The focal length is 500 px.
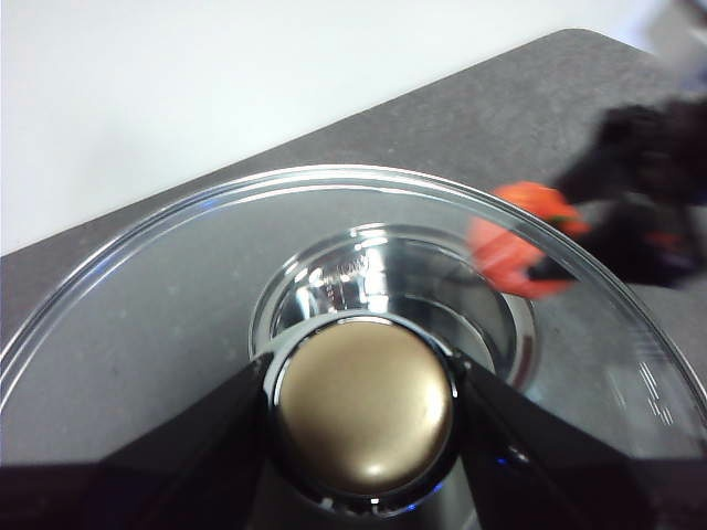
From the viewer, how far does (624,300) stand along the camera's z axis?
0.181 m

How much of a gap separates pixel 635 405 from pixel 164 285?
17.4 centimetres

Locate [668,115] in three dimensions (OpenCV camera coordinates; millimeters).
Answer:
(181, -89, 297)

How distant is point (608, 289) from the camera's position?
18.5 centimetres

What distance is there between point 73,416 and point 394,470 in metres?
0.141

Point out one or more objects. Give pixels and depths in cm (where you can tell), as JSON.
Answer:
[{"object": "pumpkin", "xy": [518, 242], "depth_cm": 20.0}, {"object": "glass lid", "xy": [166, 287]}]

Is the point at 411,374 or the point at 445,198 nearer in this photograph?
the point at 411,374

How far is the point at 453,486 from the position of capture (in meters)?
0.126

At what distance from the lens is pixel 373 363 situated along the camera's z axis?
0.106m

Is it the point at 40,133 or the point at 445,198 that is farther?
the point at 40,133

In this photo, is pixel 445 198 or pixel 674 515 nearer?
pixel 674 515

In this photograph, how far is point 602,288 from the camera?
0.187 metres

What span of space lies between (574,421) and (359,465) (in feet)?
0.407

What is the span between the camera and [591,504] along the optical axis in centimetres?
6.4

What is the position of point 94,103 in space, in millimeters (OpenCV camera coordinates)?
(-350, -213, 661)

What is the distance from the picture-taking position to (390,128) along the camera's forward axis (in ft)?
2.886

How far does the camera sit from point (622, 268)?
0.316 meters

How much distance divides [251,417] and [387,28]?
0.868 metres
